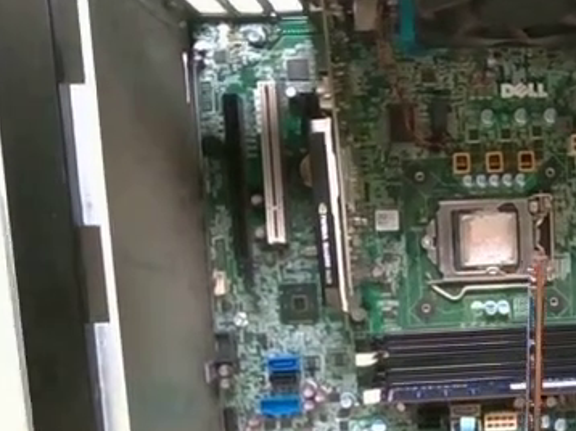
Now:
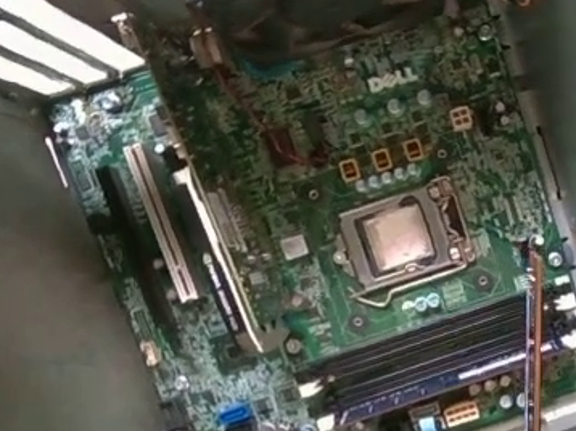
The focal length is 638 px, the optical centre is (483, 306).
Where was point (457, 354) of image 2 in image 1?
[512, 365]
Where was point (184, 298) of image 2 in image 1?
[271, 239]
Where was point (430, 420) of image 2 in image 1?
[471, 420]
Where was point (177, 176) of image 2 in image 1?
[315, 123]
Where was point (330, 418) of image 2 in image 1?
[376, 393]
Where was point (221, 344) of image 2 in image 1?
[289, 293]
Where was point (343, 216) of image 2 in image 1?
[442, 204]
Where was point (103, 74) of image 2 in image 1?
[260, 8]
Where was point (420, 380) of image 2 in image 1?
[471, 379]
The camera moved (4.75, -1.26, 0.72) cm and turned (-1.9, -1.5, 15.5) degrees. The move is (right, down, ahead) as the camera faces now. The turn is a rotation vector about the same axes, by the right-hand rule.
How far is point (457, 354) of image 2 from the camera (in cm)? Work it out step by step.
Same point in image 1: (512, 365)
Lens distortion: small
Corrected for the turn = (512, 365) rotated by (1.9, 1.5, -15.5) degrees = (540, 332)
Disparity in x = 540 - 457 = 83 px
Pixels from centre = 540 - 483 = 57 px
Depth = (focal length * move right - pixels from centre * move ahead) / disparity = (638 * 4.75 - 57 * 0.72) / 83 = (3030.5 - 41.04) / 83 = 2989.46 / 83 = 36.0 cm
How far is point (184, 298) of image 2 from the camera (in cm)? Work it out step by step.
Same point in image 1: (271, 239)
Lens distortion: small
Corrected for the turn = (271, 239) rotated by (1.9, 1.5, -15.5) degrees = (276, 275)
Disparity in x = 276 - 184 = 92 px
Pixels from centre = 276 - 483 = -207 px
Depth = (focal length * move right - pixels from centre * move ahead) / disparity = (638 * 4.75 - (-207) * 0.72) / 92 = (3030.5 - (-149.04)) / 92 = 3179.54 / 92 = 34.6 cm
